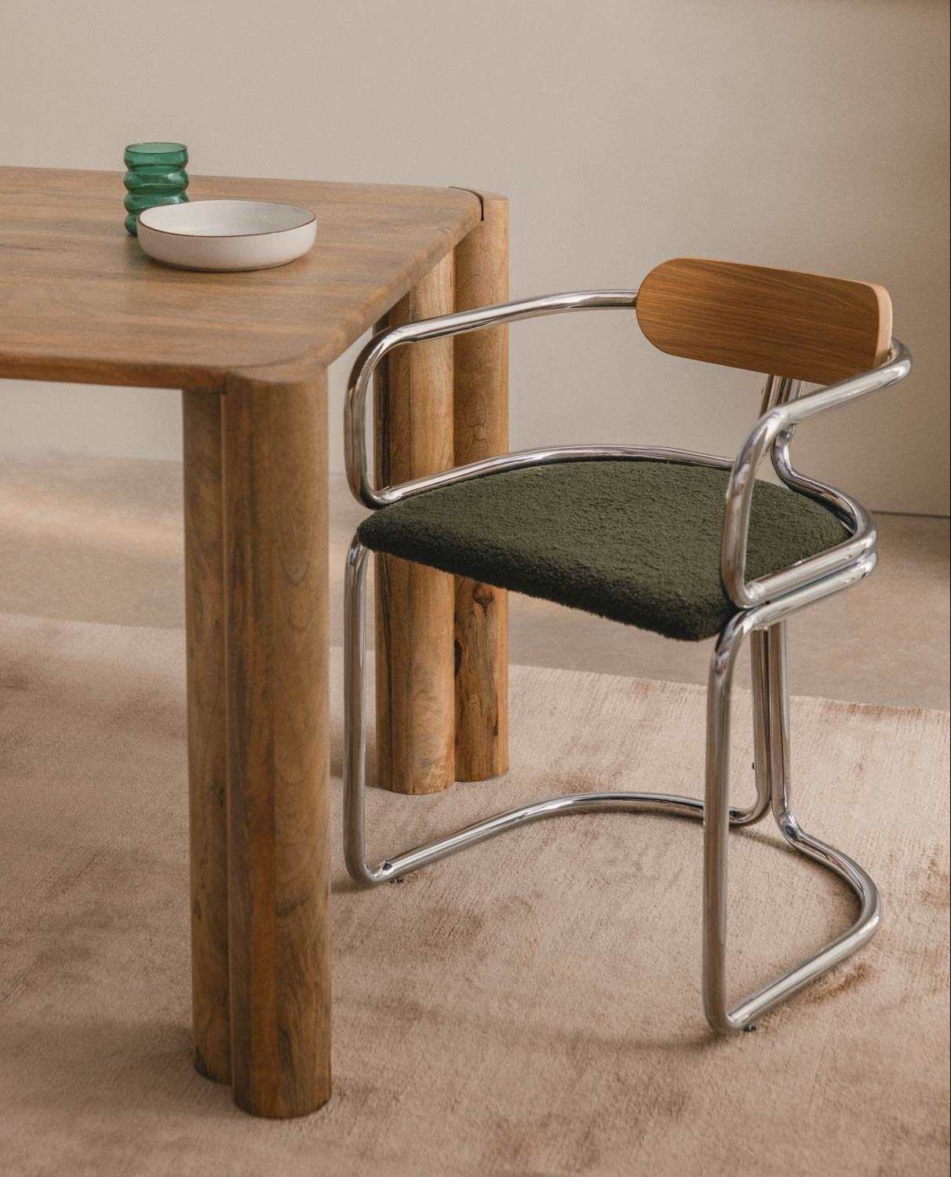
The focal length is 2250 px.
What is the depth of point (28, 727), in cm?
289.9
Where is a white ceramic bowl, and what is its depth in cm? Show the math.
Position in the image: (226, 233)
Endpoints: (139, 233), (315, 233)
Size in the image = 315 - 139 = 176 px
Real size ≈ 18.4 cm
Distance = focal length · real size / size in the image = 2250 · 18.4 / 176 = 235.2 cm
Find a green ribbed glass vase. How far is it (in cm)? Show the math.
Position in the image: (153, 178)
Endpoints: (126, 230), (173, 143)
Size in the image = √((173 - 126)² + (230 - 143)²) = 99 px
Real size ≈ 10.9 cm
Distance = focal length · real size / size in the image = 2250 · 10.9 / 99 = 247.7 cm
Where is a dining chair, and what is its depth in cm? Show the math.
Position in the image: (656, 552)
Endpoints: (691, 258), (715, 1029)
Size in the image = √((715 - 691)² + (1029 - 258)²) = 771 px
Real size ≈ 80.7 cm
Distance = focal length · real size / size in the image = 2250 · 80.7 / 771 = 235.5 cm
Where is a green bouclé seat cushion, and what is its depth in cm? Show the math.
Position in the image: (603, 538)
Endpoints: (362, 527), (839, 541)
Size in the image = √((839 - 362)² + (541 - 527)²) = 477 px
Real size ≈ 48.9 cm
Distance = focal length · real size / size in the image = 2250 · 48.9 / 477 = 230.7 cm
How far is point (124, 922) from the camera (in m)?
2.476
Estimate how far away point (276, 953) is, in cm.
213.8
